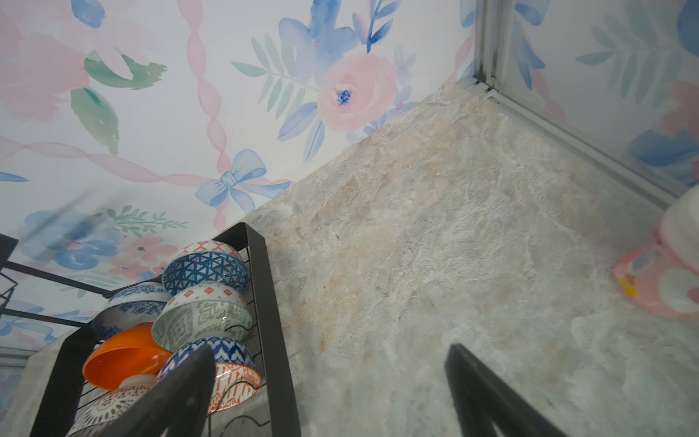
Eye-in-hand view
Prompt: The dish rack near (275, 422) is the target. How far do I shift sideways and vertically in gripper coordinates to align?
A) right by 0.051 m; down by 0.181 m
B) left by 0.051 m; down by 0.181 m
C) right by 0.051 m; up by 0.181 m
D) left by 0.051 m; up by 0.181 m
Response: B

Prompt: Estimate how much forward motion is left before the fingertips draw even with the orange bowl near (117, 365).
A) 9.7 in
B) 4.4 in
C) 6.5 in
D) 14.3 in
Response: C

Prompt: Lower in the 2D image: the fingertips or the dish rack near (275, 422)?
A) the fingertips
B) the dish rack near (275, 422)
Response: B

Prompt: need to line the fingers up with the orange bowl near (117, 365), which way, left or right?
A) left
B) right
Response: A

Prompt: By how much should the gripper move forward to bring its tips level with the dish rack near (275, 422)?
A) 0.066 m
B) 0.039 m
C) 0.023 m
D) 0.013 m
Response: A

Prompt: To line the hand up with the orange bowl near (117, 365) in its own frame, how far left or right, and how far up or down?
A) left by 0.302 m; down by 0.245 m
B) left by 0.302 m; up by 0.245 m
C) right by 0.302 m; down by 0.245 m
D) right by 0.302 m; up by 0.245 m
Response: A

